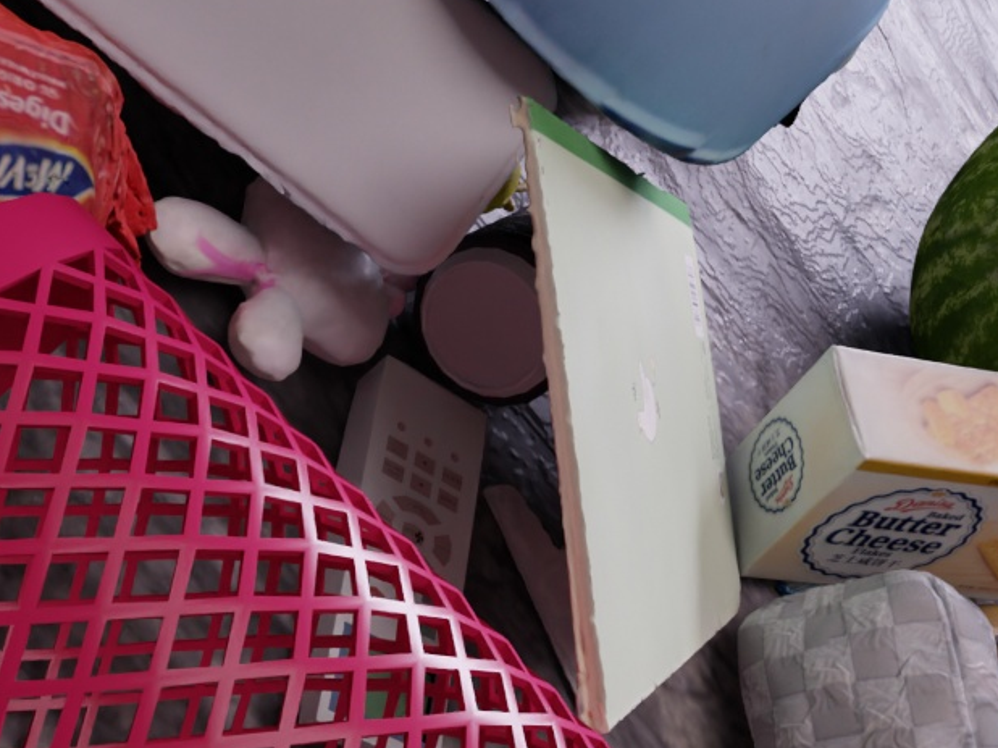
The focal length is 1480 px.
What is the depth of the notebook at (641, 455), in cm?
53.4
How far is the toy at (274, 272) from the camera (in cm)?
52.3
